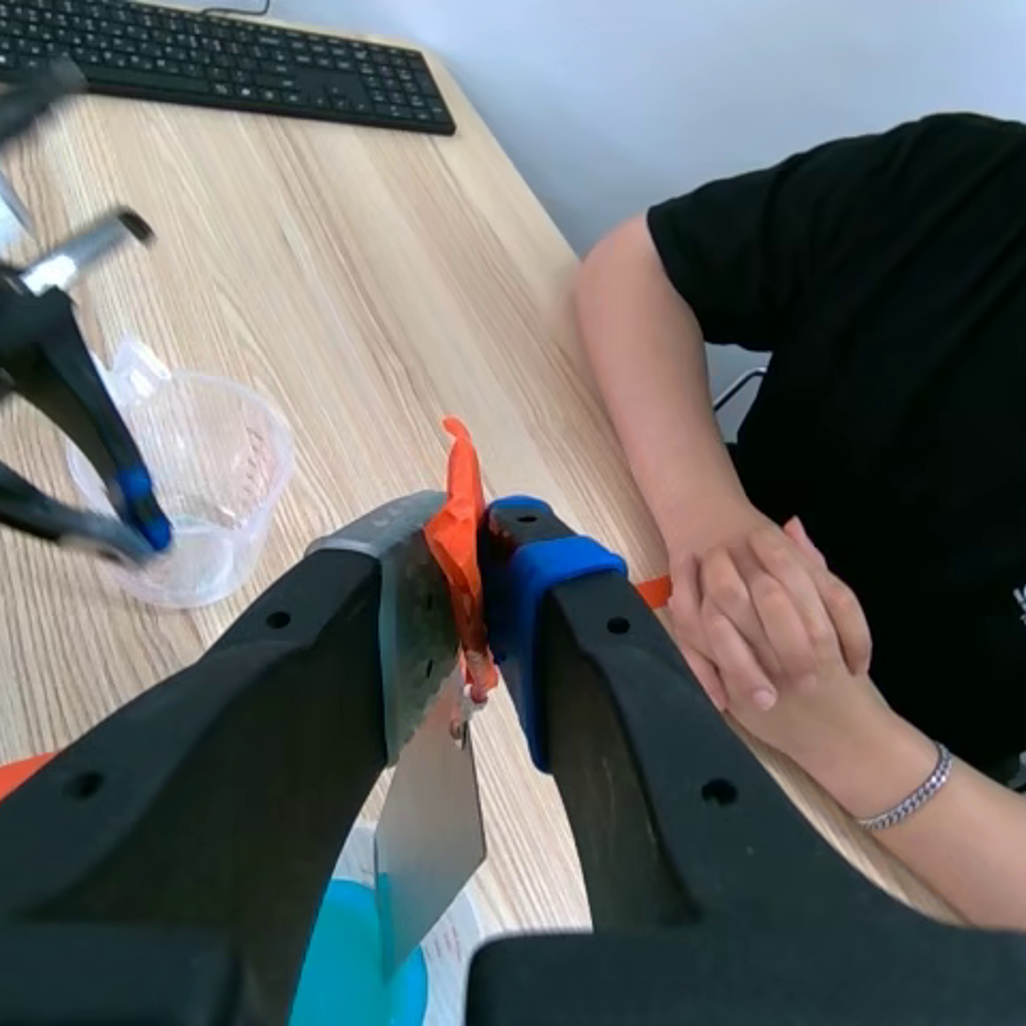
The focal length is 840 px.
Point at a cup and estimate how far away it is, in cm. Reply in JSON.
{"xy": [214, 443], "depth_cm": 42.2}
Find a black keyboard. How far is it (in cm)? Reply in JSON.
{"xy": [140, 52], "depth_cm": 64.8}
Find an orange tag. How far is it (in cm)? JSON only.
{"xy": [452, 533], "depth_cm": 11.5}
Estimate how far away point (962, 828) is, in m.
0.459
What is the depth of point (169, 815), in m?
0.064
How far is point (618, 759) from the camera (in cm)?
7.4
